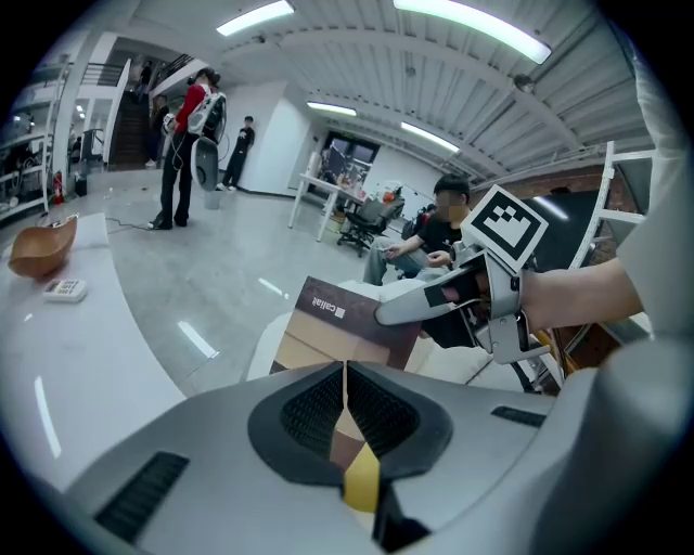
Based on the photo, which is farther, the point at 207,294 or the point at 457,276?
the point at 207,294

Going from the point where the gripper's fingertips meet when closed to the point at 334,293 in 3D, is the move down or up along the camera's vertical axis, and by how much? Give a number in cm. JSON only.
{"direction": "up", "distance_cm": 3.4}

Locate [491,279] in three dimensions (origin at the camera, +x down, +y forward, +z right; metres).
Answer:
(0.001, 0.118, 0.127)

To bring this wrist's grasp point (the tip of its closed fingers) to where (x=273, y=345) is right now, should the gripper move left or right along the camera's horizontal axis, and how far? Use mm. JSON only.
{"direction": "left", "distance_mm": 173}

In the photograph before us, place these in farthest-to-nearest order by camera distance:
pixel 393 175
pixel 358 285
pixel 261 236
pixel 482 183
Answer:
1. pixel 393 175
2. pixel 482 183
3. pixel 261 236
4. pixel 358 285

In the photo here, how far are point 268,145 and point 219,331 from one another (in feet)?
14.634

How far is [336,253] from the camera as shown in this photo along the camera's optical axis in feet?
7.268

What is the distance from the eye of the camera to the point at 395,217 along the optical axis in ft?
8.065

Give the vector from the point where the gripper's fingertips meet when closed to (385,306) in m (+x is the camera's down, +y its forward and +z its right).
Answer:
(-0.024, 0.060, 0.032)

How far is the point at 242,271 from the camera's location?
43.31 inches

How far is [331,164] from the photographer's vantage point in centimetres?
212.9

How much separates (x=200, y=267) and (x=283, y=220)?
184.6 centimetres

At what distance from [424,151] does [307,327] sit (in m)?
5.729

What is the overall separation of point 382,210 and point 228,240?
203.3 centimetres

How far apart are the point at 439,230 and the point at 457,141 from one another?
3.469 metres

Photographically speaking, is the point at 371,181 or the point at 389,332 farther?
the point at 371,181

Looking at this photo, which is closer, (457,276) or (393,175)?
(457,276)

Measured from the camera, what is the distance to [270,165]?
11.719ft

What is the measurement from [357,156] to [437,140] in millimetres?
2811

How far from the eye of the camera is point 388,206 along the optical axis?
2.312m

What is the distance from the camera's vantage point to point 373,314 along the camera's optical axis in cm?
18.6

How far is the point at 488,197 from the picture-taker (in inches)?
5.00

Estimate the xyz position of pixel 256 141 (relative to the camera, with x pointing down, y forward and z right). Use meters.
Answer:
(-3.263, 2.990, -2.157)

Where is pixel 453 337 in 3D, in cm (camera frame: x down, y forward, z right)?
(7.5, 18.0, 13.3)

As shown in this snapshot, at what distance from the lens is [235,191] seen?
3296mm

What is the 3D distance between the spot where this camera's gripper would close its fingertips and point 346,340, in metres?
0.086

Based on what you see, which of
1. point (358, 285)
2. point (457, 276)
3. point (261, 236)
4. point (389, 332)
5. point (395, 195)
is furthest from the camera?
point (395, 195)
